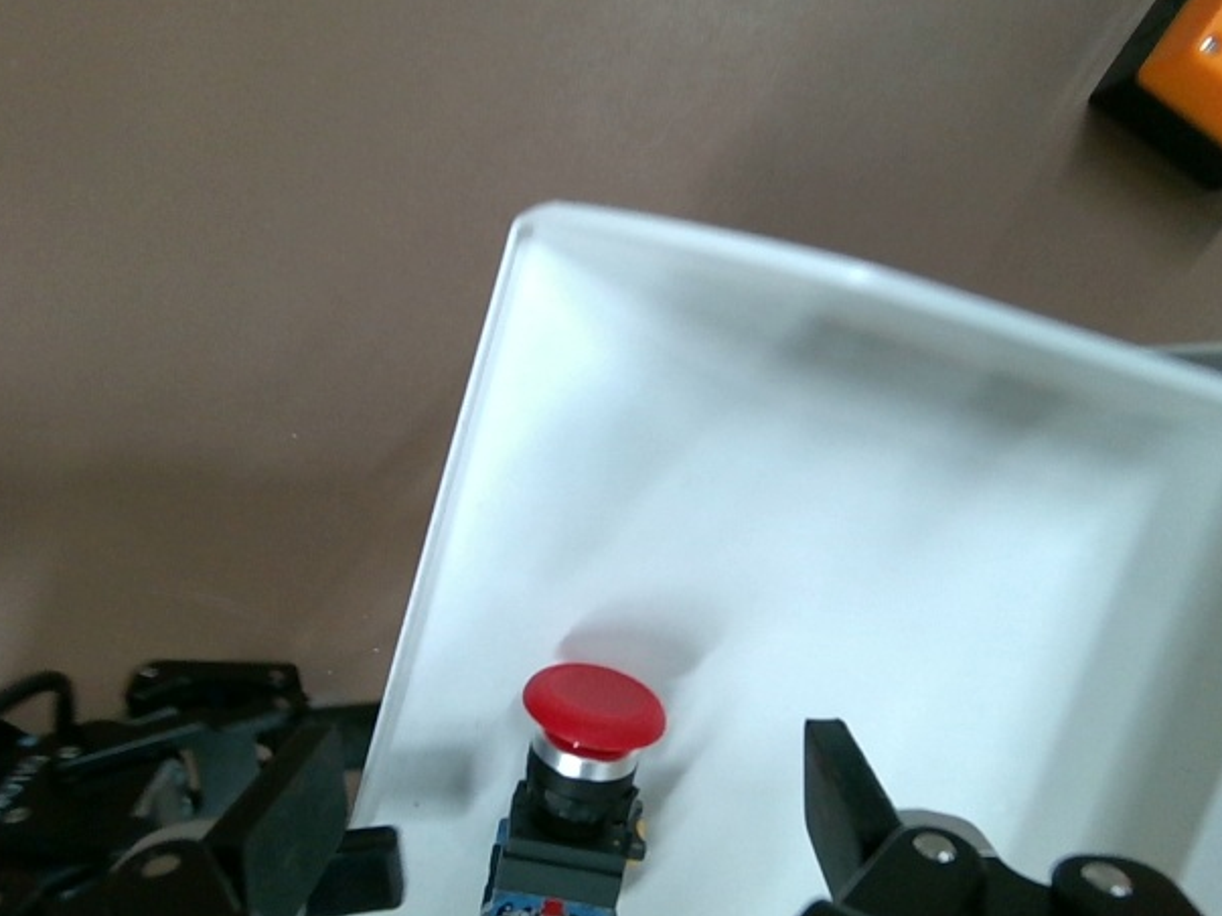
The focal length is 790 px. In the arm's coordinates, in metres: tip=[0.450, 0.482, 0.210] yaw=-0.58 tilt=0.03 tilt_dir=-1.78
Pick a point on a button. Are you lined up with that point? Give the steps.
Button: at (580, 771)
Going straight down, the gripper lands at: (583, 623)
Gap right in the image ≈ -0.001 m
Gap up in the image ≈ -0.028 m
Image right, in the arm's axes = (cos(yaw), sin(yaw)) = (cos(-0.58), sin(-0.58)) = (0.836, -0.548)
Image up, in the arm's axes = (-sin(yaw), cos(yaw)) = (0.548, 0.836)
Move = gap right × image right + gap up × image up = -0.001 × (0.836, -0.548) + (-0.028) × (0.548, 0.836) = (-0.016, -0.023) m
New position = tip + move = (0.450, 0.482) + (-0.016, -0.023) = (0.434, 0.459) m
Distance to move = √((-0.016)² + (-0.023)²) = 0.028 m
Lined up (within 0.02 m)? 0.028 ≥ 0.02, so no
